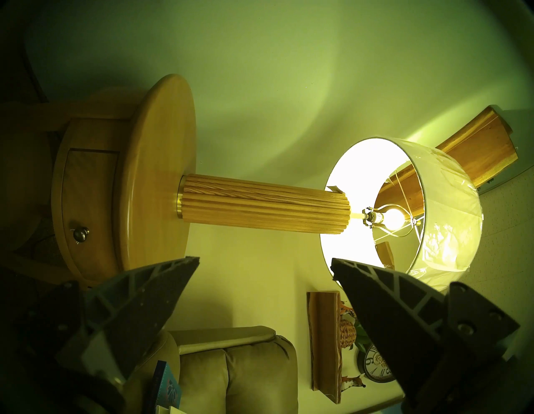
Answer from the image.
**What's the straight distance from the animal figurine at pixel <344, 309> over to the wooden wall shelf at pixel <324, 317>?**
The real-world distance between the animal figurine at pixel <344, 309> and the wooden wall shelf at pixel <324, 317> is approximately 12.4 centimetres.

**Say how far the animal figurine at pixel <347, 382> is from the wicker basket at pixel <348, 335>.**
The actual distance between the animal figurine at pixel <347, 382> and the wicker basket at pixel <348, 335> is close to 30.5 centimetres.

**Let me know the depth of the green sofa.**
From the lens, the green sofa is about 62.7 centimetres away.

